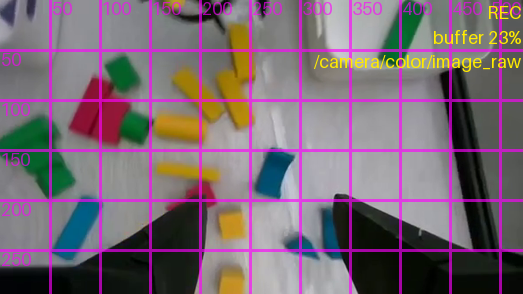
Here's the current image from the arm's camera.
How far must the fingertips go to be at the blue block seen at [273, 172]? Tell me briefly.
That's about 25.8 cm.
